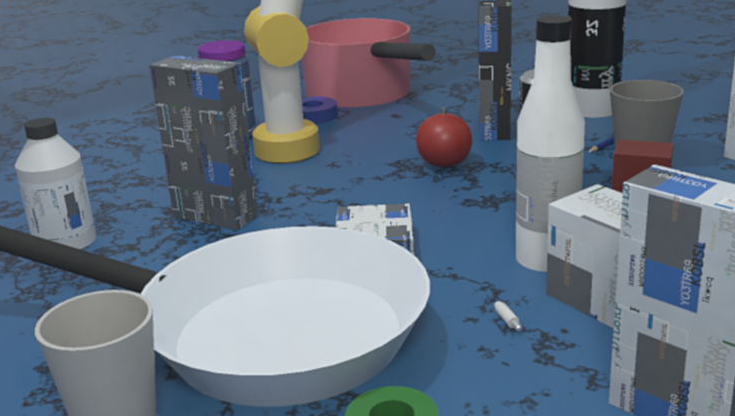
### Work out how far the pot at pixel (x=361, y=62) is from the camera's viewpoint.
128.6 centimetres

### Need to know the nearer one: the plug at pixel (x=507, y=316) or the bottle at pixel (x=54, y=187).
The plug

### Give me the range from the camera to the surface at (x=60, y=130).
128.9 centimetres

